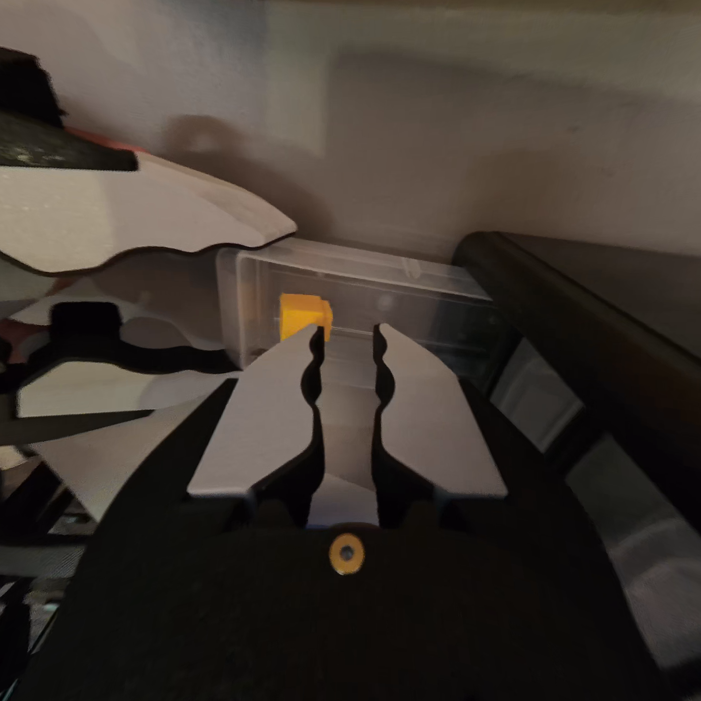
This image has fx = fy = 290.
Point (x=558, y=655) closer than point (x=498, y=110)? yes
Does the camera see point (x=652, y=350) from a shorter distance than the block at (x=299, y=314)? yes
Kindly provide the distance between point (x=652, y=350) and the block at (x=299, y=314). 11.7 cm
Report the point-to-point distance between point (x=618, y=7) and point (x=334, y=469). 32.0 cm
From this vantage point, how far off is point (x=334, y=469)? 28.3 cm
Please verify whether the lens is less than 9 cm from point (x=618, y=7). no
